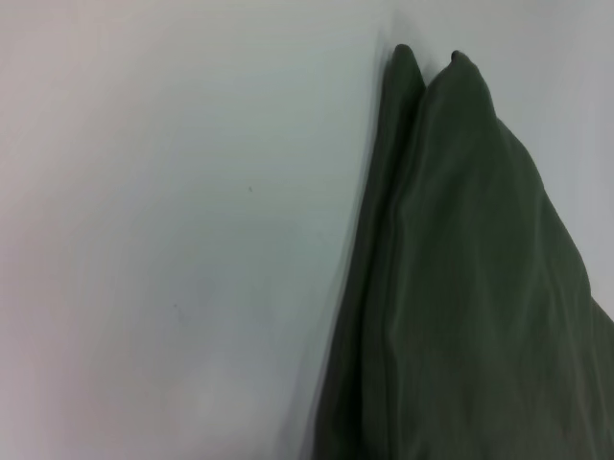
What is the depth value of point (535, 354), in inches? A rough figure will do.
11 inches

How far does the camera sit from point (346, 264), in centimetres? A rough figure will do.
22 centimetres

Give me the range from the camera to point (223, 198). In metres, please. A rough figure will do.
0.17 metres

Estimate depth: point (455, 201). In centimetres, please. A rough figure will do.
25 centimetres

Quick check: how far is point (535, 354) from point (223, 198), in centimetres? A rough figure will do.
19 centimetres

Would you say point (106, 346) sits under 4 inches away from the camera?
no

